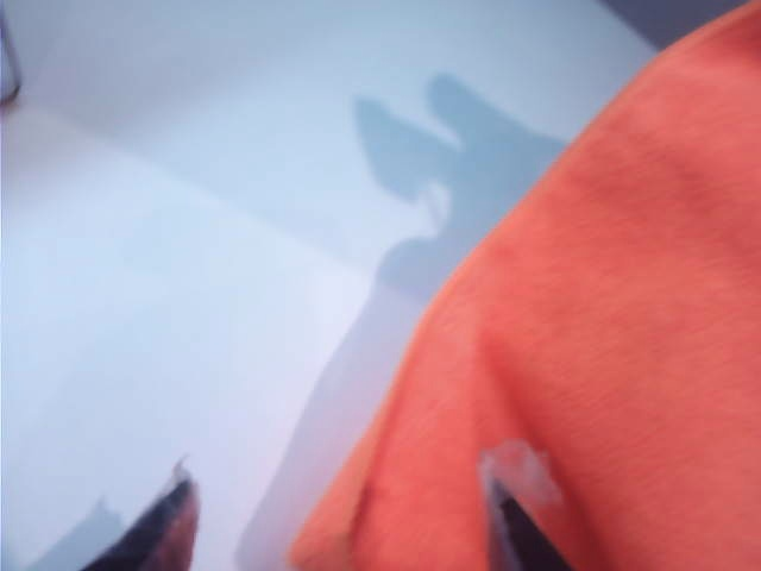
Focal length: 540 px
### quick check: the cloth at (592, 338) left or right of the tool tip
Right

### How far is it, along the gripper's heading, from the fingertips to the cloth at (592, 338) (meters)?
0.070 m

